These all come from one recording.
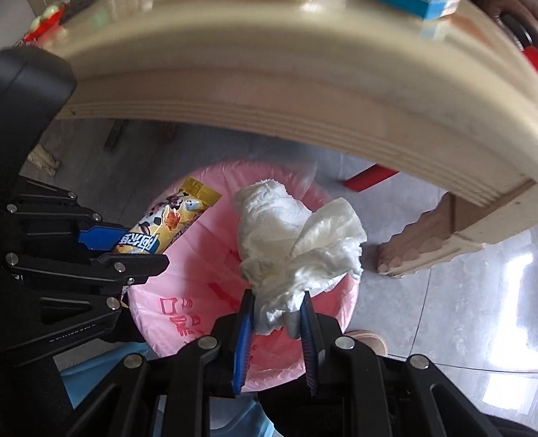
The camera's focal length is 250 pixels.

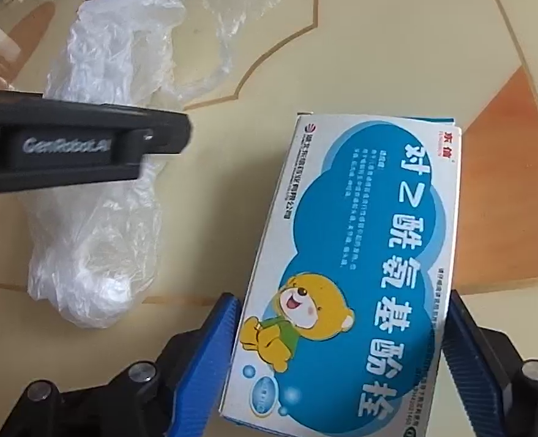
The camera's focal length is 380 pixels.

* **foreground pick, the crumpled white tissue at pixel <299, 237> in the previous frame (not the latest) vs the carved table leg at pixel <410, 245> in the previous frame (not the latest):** the crumpled white tissue
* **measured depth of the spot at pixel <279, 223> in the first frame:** 12.4 cm
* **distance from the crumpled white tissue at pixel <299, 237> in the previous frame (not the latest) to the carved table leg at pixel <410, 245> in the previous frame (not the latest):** 31.6 cm
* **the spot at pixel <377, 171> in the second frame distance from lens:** 11.6 cm
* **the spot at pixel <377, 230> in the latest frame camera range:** 10.9 cm
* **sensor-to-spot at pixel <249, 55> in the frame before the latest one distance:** 11.3 cm
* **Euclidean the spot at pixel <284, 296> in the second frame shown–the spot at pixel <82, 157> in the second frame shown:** 6.9 cm
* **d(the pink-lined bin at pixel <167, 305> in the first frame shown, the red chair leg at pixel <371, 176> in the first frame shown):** 45.4 cm
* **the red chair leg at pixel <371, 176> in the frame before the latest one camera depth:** 48.9 cm
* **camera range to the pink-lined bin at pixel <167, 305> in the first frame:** 28.3 cm
